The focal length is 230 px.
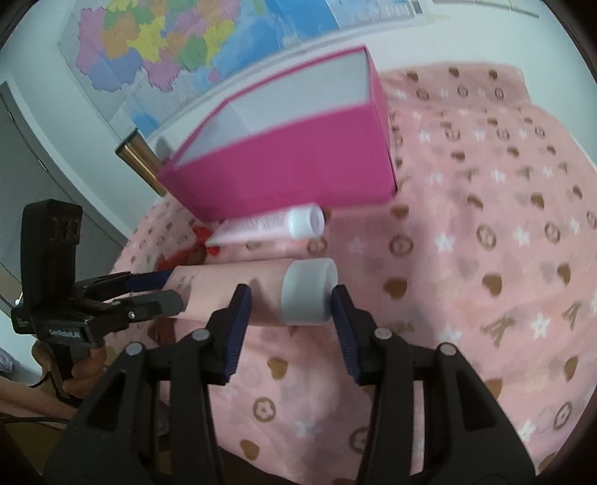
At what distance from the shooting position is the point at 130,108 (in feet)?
1.606

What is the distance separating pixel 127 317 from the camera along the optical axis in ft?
0.388

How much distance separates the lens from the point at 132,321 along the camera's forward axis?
0.122 meters

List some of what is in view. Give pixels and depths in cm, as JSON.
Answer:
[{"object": "pink patterned cloth", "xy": [485, 261], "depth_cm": 12.5}, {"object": "white cap", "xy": [308, 291], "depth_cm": 11.3}]

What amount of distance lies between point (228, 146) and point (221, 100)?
0.340 metres

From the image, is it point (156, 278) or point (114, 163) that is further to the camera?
point (114, 163)

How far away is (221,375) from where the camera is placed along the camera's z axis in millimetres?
63

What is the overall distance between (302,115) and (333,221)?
0.891 feet

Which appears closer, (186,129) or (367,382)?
(367,382)

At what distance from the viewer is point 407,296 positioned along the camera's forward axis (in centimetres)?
14.6

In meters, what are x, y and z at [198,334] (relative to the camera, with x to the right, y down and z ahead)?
(-0.034, 0.037, 0.074)

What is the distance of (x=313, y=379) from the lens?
13.9 centimetres

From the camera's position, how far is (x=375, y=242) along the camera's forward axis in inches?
7.42

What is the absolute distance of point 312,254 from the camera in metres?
0.214

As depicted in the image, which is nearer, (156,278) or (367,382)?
(367,382)

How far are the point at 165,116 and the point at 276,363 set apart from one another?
63.4cm

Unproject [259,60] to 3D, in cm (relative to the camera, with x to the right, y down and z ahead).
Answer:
(-5.8, -33.2, 34.5)

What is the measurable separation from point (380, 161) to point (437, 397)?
0.550 feet
